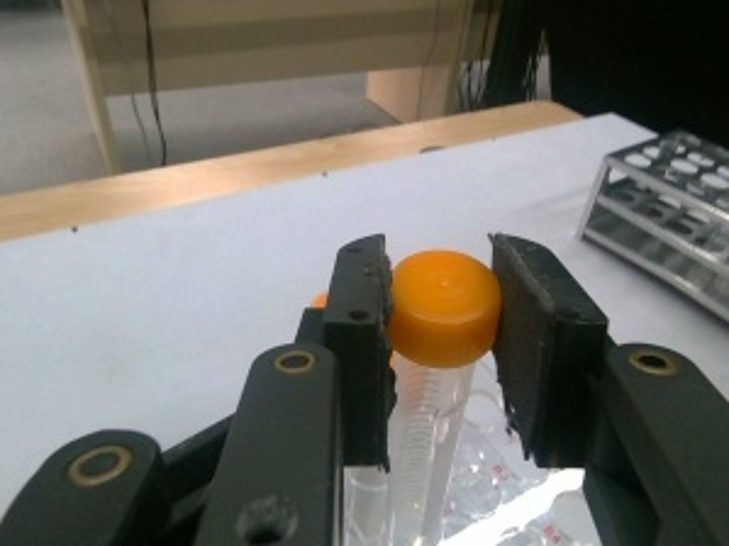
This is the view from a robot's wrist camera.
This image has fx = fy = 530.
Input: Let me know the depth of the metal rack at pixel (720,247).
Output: 34.0 centimetres
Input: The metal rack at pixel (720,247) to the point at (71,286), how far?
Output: 41.9 centimetres
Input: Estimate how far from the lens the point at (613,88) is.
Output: 132.5 centimetres
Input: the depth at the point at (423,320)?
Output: 9.3 centimetres
